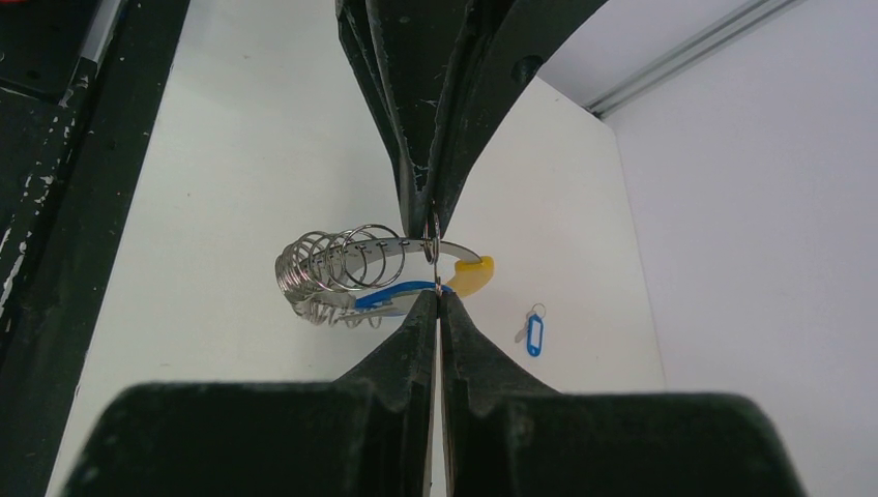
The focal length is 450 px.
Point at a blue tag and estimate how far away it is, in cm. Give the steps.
Location: (534, 323)
Endpoints: (535, 314), (535, 356)
Apparent size = 356 - 314 = 42 px
True size: about 4.8 cm
Depth = focal length * true size / apparent size = 450 * 4.8 / 42 = 51.4 cm
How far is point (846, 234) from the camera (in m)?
0.544
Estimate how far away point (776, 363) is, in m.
0.571
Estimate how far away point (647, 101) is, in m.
0.805
